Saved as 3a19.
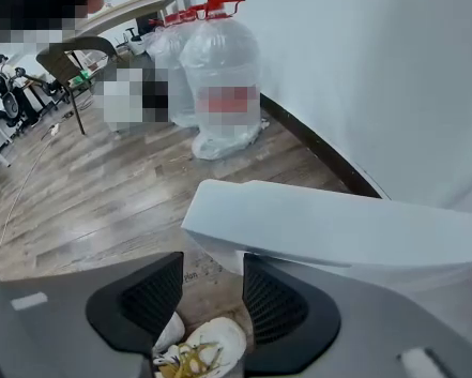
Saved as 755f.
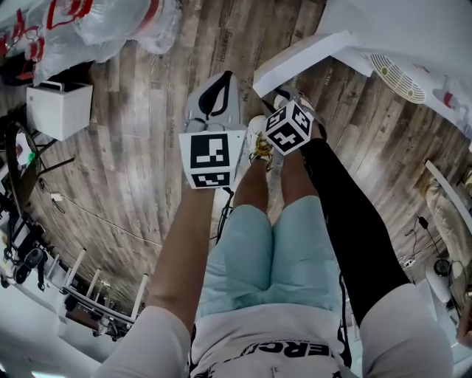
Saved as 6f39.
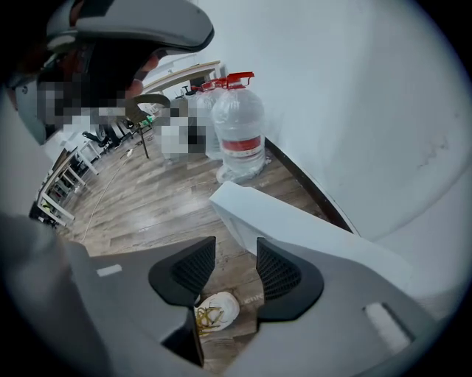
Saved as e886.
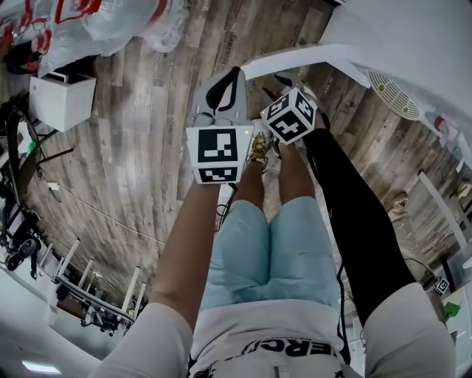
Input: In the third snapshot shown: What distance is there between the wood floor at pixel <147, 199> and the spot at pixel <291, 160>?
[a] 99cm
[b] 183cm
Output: a
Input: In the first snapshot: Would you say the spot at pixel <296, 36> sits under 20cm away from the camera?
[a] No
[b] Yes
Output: a
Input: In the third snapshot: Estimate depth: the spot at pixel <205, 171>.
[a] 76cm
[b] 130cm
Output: a
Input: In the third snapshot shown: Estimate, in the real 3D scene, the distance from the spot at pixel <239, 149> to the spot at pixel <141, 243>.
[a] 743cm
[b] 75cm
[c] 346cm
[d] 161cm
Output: b
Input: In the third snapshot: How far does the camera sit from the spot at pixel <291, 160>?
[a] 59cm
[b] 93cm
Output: a
